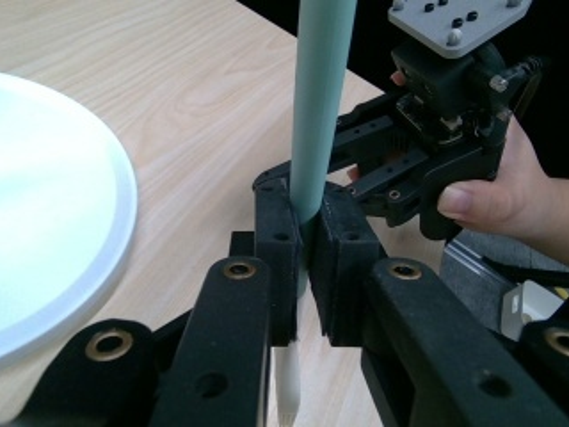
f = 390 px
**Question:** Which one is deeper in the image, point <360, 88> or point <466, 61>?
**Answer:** Point <360, 88> is further.

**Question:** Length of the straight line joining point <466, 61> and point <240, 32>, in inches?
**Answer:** Somewhere around 12.7 inches.

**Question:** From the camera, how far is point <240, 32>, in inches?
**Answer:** Maybe 17.2 inches.

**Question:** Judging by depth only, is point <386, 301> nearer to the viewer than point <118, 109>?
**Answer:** Yep

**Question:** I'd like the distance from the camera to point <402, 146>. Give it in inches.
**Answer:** Around 9.0 inches.

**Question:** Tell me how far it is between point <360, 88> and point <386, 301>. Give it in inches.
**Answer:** Around 17.0 inches, point to point.

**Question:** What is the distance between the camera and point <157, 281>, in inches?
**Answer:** Estimated at 9.1 inches.

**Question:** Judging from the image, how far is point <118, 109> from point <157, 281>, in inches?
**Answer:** Around 6.0 inches, point to point.

